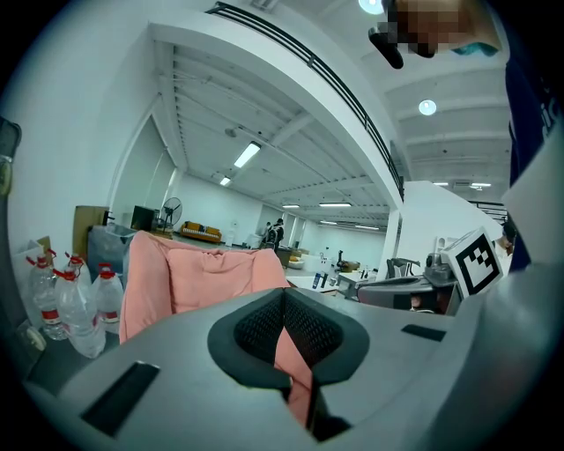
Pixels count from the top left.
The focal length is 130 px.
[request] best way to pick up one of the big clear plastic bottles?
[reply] Lift it by the red handle
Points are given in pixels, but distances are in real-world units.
[request] What is the Euclidean distance between point (196, 228) and point (294, 269)? Roughly is fine.
[reply] Approximately 4.4 metres
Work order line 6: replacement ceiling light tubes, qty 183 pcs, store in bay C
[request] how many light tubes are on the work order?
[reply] 183 pcs
[request] Taking depth into account, what's the distance between the chair at (202, 278) and point (243, 109)? Roughly is fine.
[reply] Approximately 2.3 metres
[request] What distance is the chair at (202, 278) from the camera at? Roughly is fine.
[reply] Approximately 0.4 metres
[request] For this image, determine the depth of point (294, 269). Roughly is fine.
[reply] Approximately 5.1 metres
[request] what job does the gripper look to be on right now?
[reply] Unclear, jaws look empty
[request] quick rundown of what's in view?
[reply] A pink padded seat, clear plastic bottles with red caps, a standing fan, a black-and-white marker, desks and ceiling lights.
